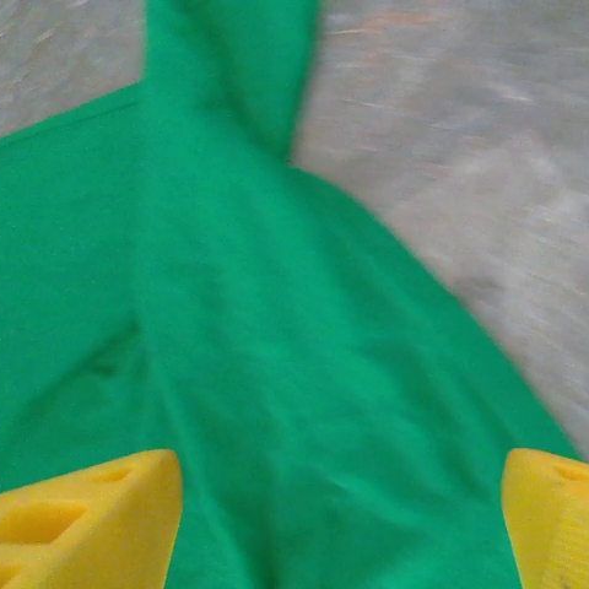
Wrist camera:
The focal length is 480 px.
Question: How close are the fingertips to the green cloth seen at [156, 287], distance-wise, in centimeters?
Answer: It measures 20.9 centimeters.

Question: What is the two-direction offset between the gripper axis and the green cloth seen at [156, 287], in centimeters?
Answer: You'd move 10.4 centimeters left and 4.5 centimeters down.

